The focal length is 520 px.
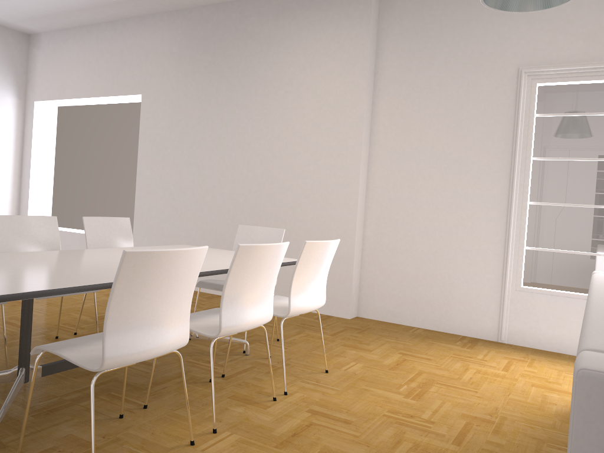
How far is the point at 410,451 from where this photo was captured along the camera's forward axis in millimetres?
2495

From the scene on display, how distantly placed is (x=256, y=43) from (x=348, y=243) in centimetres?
255

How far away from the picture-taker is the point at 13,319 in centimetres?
443

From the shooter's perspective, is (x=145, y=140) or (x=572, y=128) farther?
(x=145, y=140)

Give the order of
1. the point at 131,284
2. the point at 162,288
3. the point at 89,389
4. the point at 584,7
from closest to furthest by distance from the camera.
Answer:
the point at 131,284 → the point at 162,288 → the point at 89,389 → the point at 584,7

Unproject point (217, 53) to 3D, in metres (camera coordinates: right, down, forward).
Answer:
(-1.01, -1.95, 6.30)

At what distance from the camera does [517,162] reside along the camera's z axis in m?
4.75

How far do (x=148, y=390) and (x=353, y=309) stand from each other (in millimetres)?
2990

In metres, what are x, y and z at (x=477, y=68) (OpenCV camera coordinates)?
(1.67, -1.40, 4.96)

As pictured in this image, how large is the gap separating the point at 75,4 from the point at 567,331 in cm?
674

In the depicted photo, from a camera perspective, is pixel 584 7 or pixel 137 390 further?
pixel 584 7

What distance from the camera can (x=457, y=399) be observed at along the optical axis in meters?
3.24

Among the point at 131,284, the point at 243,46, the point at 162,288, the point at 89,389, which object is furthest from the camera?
the point at 243,46

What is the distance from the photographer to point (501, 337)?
15.8 ft

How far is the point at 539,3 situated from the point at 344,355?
8.87 ft

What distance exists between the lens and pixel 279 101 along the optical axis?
5.85 meters

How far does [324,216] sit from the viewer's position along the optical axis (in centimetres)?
555

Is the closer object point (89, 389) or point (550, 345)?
point (89, 389)

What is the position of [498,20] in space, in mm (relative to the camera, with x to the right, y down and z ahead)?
(1833, -1819, 4874)

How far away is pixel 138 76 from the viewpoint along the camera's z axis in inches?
274

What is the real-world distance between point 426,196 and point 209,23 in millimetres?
3411

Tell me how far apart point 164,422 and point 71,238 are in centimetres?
568

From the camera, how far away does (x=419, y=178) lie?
5225 millimetres
